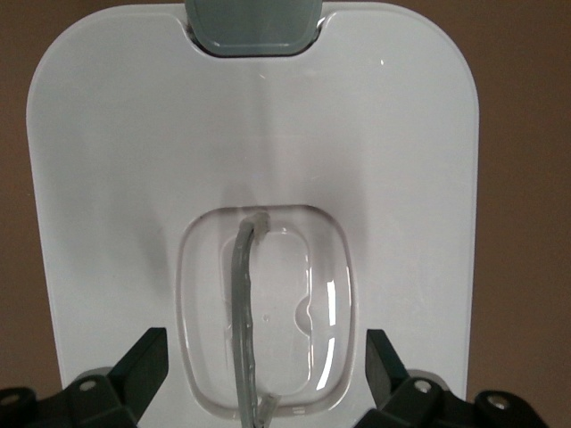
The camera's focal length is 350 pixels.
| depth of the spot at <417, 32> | 169 mm |
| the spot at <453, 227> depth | 186 mm |
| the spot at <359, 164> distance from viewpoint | 179 mm |
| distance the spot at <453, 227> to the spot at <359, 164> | 62 mm |
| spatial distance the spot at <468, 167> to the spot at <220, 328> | 159 mm |
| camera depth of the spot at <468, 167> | 181 mm |
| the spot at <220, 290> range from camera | 186 mm |
